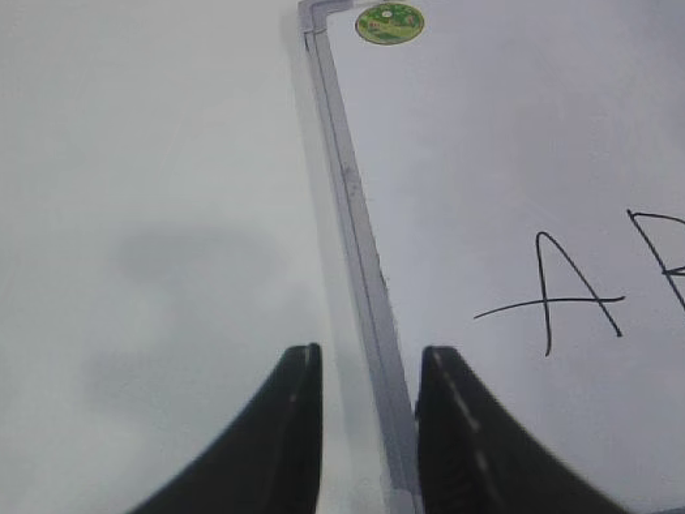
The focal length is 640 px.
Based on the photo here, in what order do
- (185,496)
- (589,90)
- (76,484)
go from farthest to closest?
1. (589,90)
2. (76,484)
3. (185,496)

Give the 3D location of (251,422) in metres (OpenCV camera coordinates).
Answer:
(-0.013, 0.023, 0.090)

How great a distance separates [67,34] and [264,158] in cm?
23.0

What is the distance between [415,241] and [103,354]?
17.9 cm

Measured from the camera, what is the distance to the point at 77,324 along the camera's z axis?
1.174ft

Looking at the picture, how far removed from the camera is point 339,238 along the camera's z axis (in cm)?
37.7

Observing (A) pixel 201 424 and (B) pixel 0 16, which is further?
(B) pixel 0 16

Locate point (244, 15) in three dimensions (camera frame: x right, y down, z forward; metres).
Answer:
(-0.080, -0.198, 0.519)

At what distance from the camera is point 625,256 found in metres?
0.351

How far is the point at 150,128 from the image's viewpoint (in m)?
0.447

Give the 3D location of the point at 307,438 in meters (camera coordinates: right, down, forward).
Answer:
(-0.005, 0.027, 0.099)

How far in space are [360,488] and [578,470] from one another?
0.318 feet

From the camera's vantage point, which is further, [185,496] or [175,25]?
[175,25]

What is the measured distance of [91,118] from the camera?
45.8cm

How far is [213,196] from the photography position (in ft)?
1.327

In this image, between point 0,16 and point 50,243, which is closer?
point 50,243

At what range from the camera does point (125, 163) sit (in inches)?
16.85

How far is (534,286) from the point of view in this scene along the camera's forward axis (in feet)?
1.130

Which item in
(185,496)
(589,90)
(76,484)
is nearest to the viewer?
(185,496)

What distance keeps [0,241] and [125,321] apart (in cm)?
10.7

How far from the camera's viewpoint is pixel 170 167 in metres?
0.423

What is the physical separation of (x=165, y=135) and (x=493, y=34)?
0.826 ft

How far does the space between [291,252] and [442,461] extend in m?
0.283
